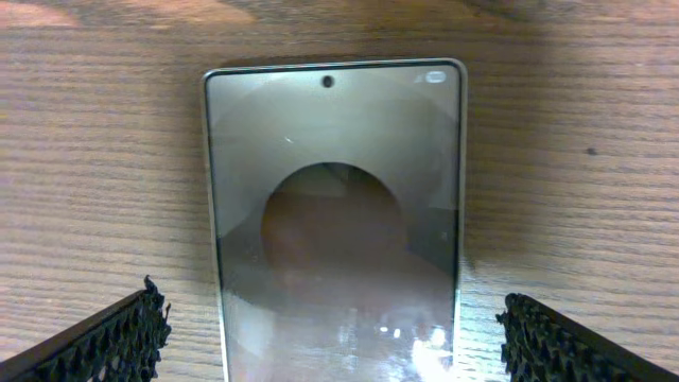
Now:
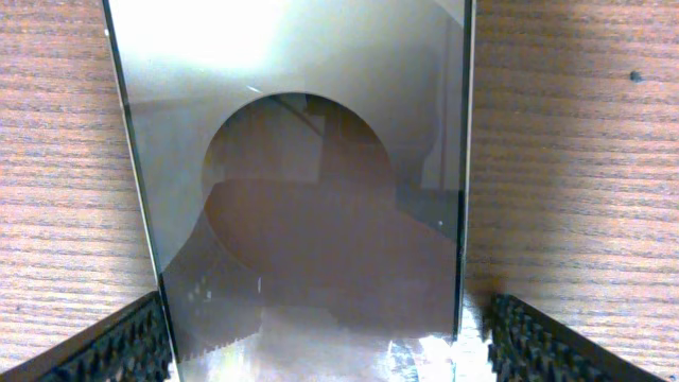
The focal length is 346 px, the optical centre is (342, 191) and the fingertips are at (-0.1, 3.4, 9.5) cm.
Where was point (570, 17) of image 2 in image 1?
[538, 109]
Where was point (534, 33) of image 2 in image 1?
[512, 119]
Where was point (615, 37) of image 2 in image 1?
[574, 123]
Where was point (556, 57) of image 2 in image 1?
[530, 137]
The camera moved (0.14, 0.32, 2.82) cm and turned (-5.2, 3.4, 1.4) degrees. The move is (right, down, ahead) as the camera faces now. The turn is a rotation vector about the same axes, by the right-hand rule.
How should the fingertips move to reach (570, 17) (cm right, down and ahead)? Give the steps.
Match in image 1: (538, 109)
Lens distortion: small
With the camera's turn undone = (538, 109) rotated by (5.2, -3.4, -1.4) degrees = (514, 74)
Shift in y = 74 - 17 = 57 px
Pixels from centre = 74 - 191 = -117 px
Depth = (focal length · move down - pixels from centre · move ahead) / shift = (346 · 0.32 - (-117) · 2.82) / 57 = (110.72 - (-329.94)) / 57 = 440.66 / 57 = 7.7 cm
Right of the camera = (x - centre x) · depth / focal length = (570 - 342) · 7.7 / 346 = 5.1 cm
Down from the camera = (y - centre y) · depth / focal length = (17 - 191) · 7.7 / 346 = -3.9 cm
Offset = (right, down, depth) - fingertips = (5.1, -3.9, 7.7) - (-0.1, 3.4, 9.5) = (5.2, -7.3, -1.8) cm
Would the fingertips close on that exact spot? no
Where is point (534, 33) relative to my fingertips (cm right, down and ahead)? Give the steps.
Match in image 1: (512, 119)
Lens distortion: small
With the camera's turn undone = (512, 119) rotated by (5.2, -3.4, -1.4) degrees = (489, 84)
Shift in y = 84 - 33 = 51 px
Pixels from centre = 84 - 191 = -107 px
Depth = (focal length · move down - pixels from centre · move ahead) / shift = (346 · 0.32 - (-107) · 2.82) / 51 = (110.72 - (-301.74)) / 51 = 412.46 / 51 = 8.1 cm
Right of the camera = (x - centre x) · depth / focal length = (534 - 342) · 8.1 / 346 = 4.5 cm
Down from the camera = (y - centre y) · depth / focal length = (33 - 191) · 8.1 / 346 = -3.7 cm
Offset = (right, down, depth) - fingertips = (4.5, -3.7, 8.1) - (-0.1, 3.4, 9.5) = (4.6, -7.1, -1.4) cm
Would the fingertips close on that exact spot? no
